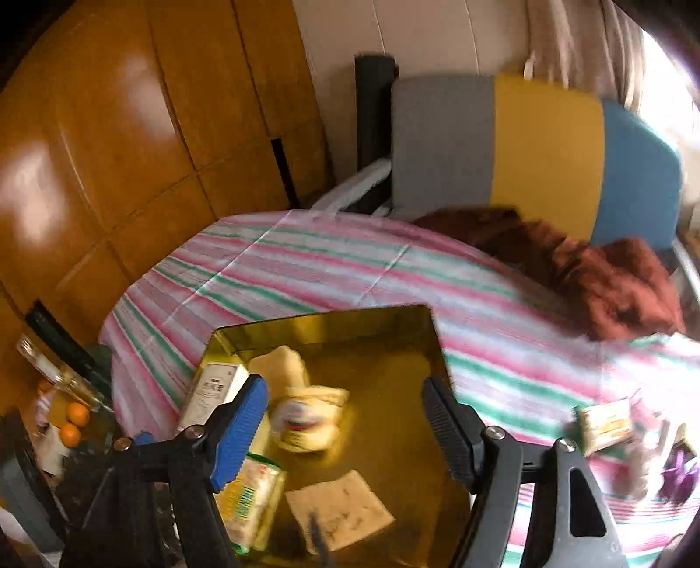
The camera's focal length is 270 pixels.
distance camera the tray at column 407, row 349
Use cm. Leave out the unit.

30.9

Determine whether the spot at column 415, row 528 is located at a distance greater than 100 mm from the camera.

Yes.

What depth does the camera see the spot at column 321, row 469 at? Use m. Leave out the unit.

0.228

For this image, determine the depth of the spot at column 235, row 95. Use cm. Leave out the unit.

73.5

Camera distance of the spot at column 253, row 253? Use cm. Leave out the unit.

54.8

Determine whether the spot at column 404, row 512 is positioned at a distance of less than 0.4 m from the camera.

Yes.

